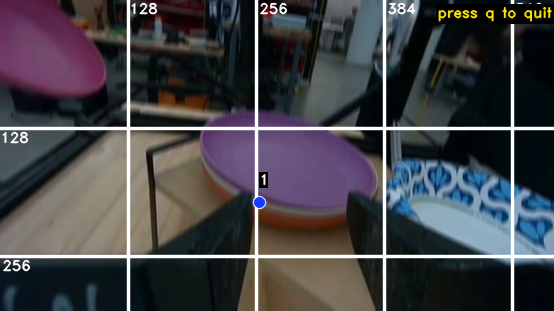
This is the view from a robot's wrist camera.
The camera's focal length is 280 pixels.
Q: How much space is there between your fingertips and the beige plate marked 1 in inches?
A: 5.3 inches, roughly.
